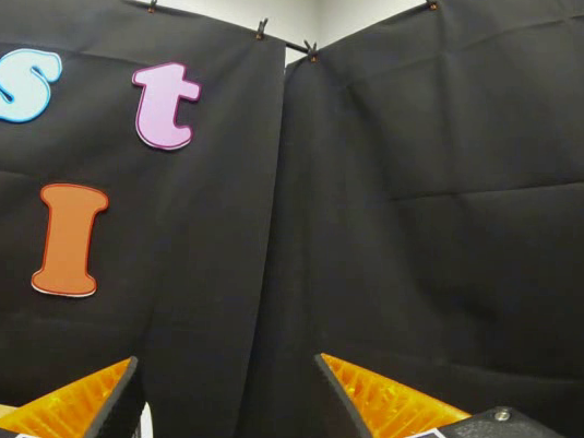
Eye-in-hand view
From this vantage point, how far off is the spot at pixel (224,122)?
A) 975 mm
B) 521 mm
C) 3416 mm
D) 1825 mm
A
I'm trying to tell which is farther from the camera, the spot at pixel (69,363) or the spot at pixel (154,363).
A) the spot at pixel (154,363)
B) the spot at pixel (69,363)
A
Depth order question: does the spot at pixel (116,271) come after the spot at pixel (311,177) going away from the camera?
A) Yes
B) No
B
Find the distance between the spot at pixel (406,98) and the camera.
A) 809 mm
B) 479 mm
A
In this photo, does the spot at pixel (479,26) lie less than 500 mm from the point the shot was taken from?
A) No
B) Yes
A
